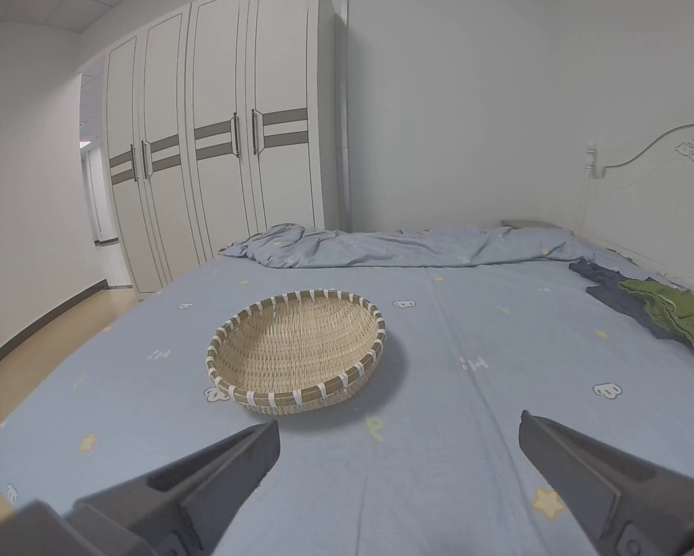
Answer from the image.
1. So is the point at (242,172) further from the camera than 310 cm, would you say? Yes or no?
no
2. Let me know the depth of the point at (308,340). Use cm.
Maybe 49.4 cm.
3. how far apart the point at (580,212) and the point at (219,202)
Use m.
2.137 m or so.
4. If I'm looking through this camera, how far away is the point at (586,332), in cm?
Close to 40.2 cm.
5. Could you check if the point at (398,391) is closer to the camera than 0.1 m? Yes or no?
no
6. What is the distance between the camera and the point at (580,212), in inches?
46.4 in, roughly.
